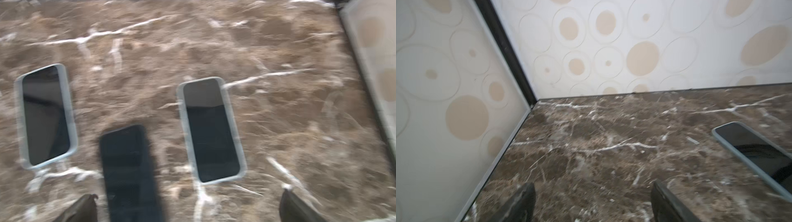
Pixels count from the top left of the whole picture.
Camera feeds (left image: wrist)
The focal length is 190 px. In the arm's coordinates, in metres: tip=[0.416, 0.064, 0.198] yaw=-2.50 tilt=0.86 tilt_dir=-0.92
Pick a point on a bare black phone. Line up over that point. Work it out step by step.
Bare black phone: pixel (130, 187)
Going straight down, the gripper lands at: (187, 187)
Error right in the picture ≈ -0.081 m
Error up in the picture ≈ 0.000 m
Picture right, in the arm's axes = (cos(yaw), sin(yaw)) = (cos(-2.50), sin(-2.50)) = (-0.801, -0.598)
Picture up, in the arm's axes = (-sin(yaw), cos(yaw)) = (0.598, -0.801)
Move = error right * picture right + error up * picture up = -0.081 * (-0.801, -0.598) + 0.000 * (0.598, -0.801) = (0.065, 0.048) m
Target = tip + move = (0.416, 0.064) + (0.065, 0.048) = (0.481, 0.112) m
Distance to move = sqrt(0.065^2 + 0.048^2) = 0.081 m
Lined up before the move (within 0.02 m)? 0.081 >= 0.02, so no
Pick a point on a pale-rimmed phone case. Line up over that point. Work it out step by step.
Pale-rimmed phone case: pixel (45, 116)
Going straight down, the gripper lands at: (187, 187)
Error right in the picture ≈ -0.220 m
Error up in the picture ≈ 0.095 m
Picture right, in the arm's axes = (cos(yaw), sin(yaw)) = (cos(-2.50), sin(-2.50)) = (-0.801, -0.598)
Picture up, in the arm's axes = (-sin(yaw), cos(yaw)) = (0.598, -0.801)
Move = error right * picture right + error up * picture up = -0.220 * (-0.801, -0.598) + 0.095 * (0.598, -0.801) = (0.233, 0.055) m
Target = tip + move = (0.416, 0.064) + (0.233, 0.055) = (0.649, 0.119) m
Distance to move = sqrt(0.233^2 + 0.055^2) = 0.239 m
Lined up before the move (within 0.02 m)? 0.239 >= 0.02, so no
